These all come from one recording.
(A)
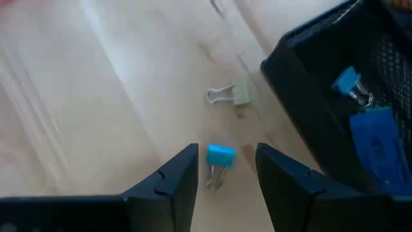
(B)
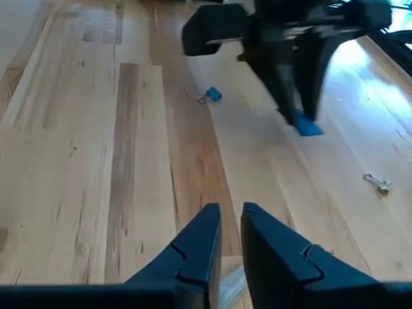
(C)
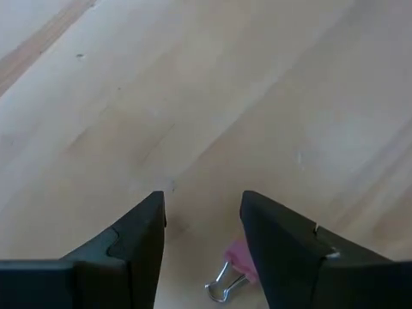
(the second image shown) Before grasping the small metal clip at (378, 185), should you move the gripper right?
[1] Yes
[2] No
1
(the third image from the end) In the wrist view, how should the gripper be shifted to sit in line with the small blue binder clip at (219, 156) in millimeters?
left by 5 mm, then down by 7 mm
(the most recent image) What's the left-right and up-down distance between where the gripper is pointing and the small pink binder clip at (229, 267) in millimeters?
right by 7 mm, then down by 19 mm
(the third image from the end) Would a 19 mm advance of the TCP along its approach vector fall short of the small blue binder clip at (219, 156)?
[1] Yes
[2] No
2
